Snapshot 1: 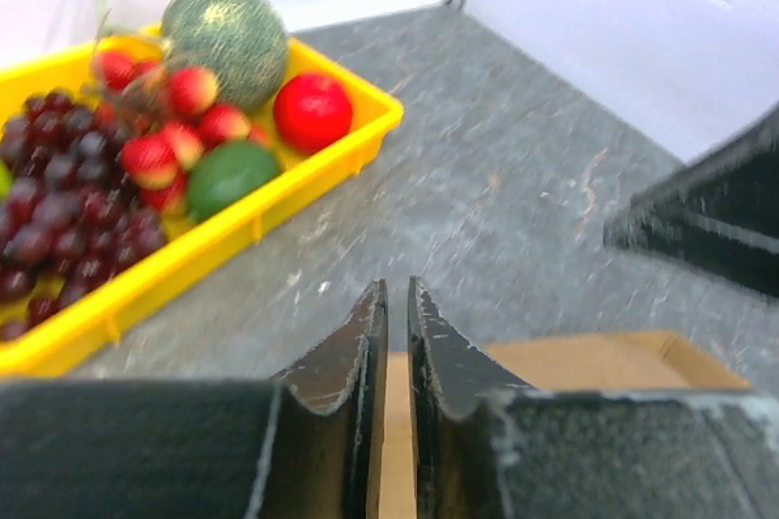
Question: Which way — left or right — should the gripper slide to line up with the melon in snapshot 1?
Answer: Left.

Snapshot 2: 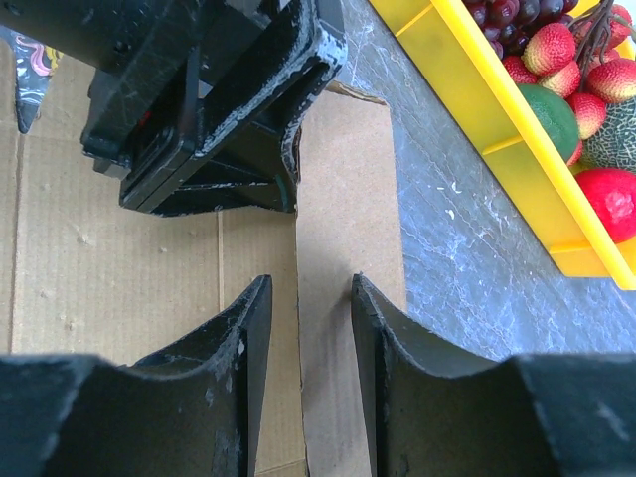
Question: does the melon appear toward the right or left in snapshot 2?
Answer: Right.

